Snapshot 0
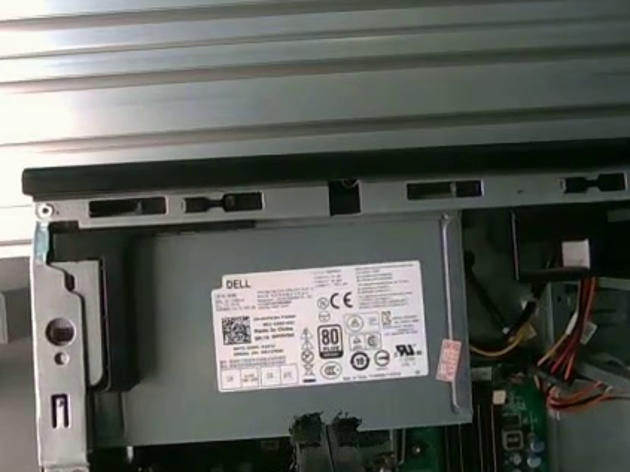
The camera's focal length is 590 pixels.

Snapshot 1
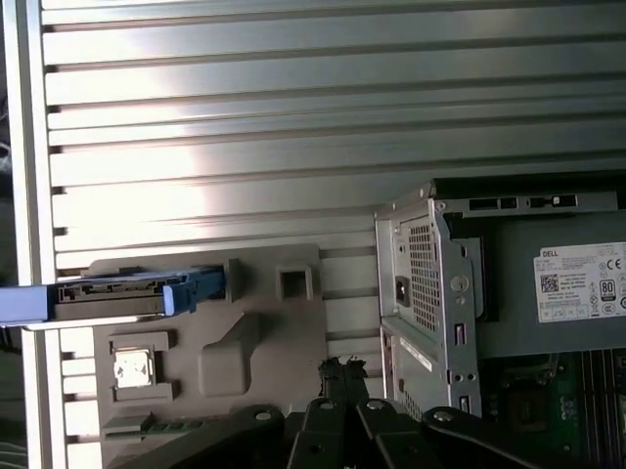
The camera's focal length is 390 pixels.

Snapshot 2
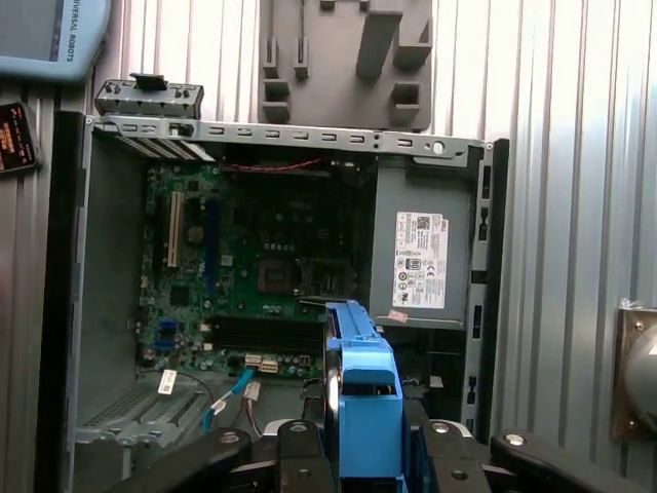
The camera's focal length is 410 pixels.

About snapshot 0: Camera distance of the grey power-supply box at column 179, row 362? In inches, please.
8.3 inches
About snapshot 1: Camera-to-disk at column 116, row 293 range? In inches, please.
8.5 inches
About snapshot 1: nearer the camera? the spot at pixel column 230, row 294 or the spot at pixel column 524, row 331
the spot at pixel column 524, row 331
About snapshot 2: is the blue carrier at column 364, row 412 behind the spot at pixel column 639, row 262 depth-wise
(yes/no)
no
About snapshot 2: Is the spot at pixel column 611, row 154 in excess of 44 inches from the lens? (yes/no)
no
